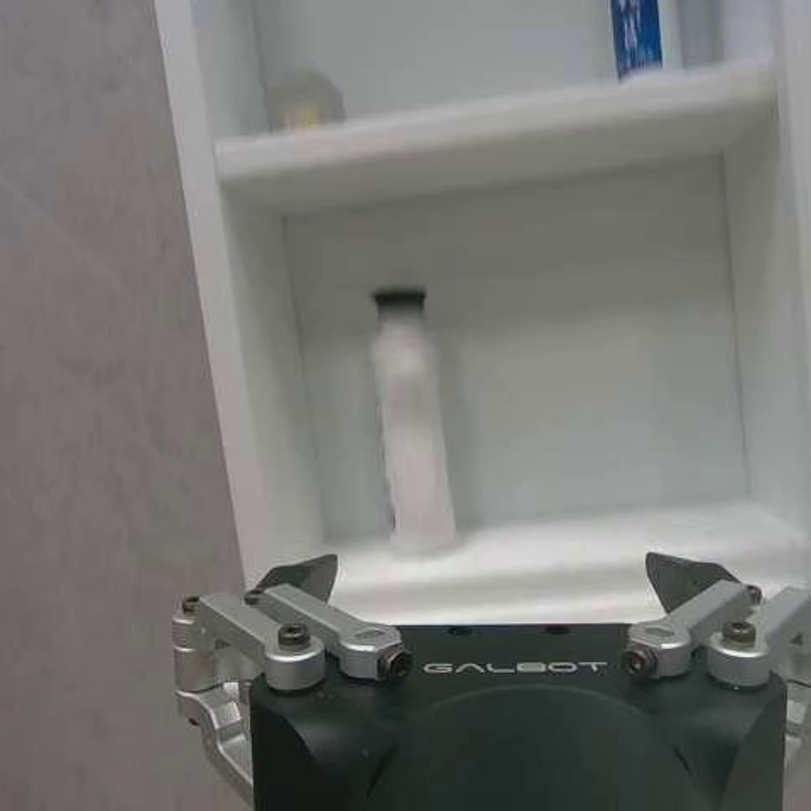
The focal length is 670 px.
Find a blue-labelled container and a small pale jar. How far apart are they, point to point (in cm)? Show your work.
Blue-labelled container: at (641, 34), depth ≈ 35.4 cm
Small pale jar: at (301, 102), depth ≈ 34.8 cm
Difference in the image plane ≈ 18.5 cm
Depth difference = 35.4 − 34.8 = 0.6 cm
Straight-line distance = √(difference in the image plane² + depth difference²) = √(18.5² + 0.6²) = 18.5 cm
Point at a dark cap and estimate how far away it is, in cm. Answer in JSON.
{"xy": [401, 299], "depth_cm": 36.0}
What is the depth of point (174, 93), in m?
0.313
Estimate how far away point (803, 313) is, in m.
0.290
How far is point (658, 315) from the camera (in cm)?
40.1
